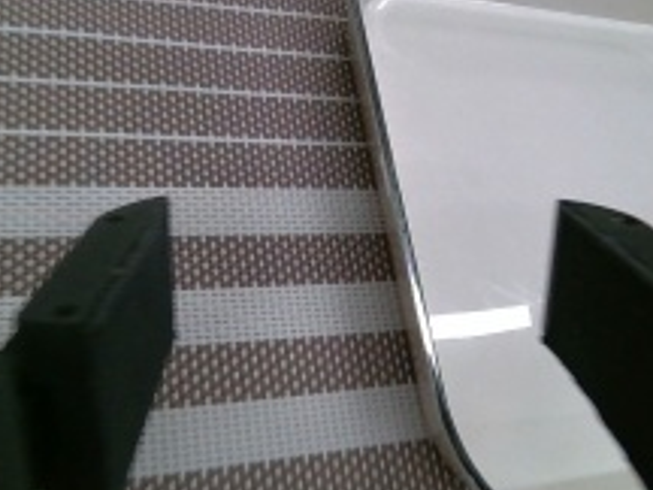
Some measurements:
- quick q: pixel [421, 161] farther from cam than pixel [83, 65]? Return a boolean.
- True
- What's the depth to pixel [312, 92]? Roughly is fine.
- 16 cm
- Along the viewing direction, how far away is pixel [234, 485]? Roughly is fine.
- 12 cm
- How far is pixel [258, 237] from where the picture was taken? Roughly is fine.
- 14 cm
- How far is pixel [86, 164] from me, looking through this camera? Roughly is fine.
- 13 cm
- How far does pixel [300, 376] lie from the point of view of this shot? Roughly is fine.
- 13 cm
